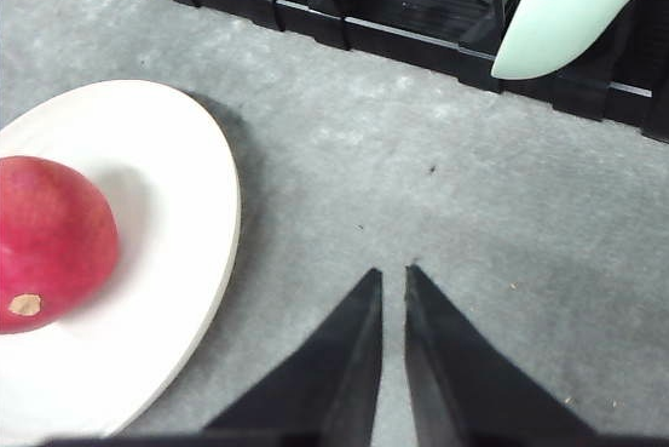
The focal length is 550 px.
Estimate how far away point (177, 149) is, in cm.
30.3
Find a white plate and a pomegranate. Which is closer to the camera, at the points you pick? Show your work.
White plate: pixel (82, 374), depth ≈ 25.5 cm
Pomegranate: pixel (58, 240), depth ≈ 23.1 cm
Depths: 23.1 < 25.5
Closer: pomegranate
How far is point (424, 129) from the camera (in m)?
0.270
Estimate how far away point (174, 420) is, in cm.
23.6
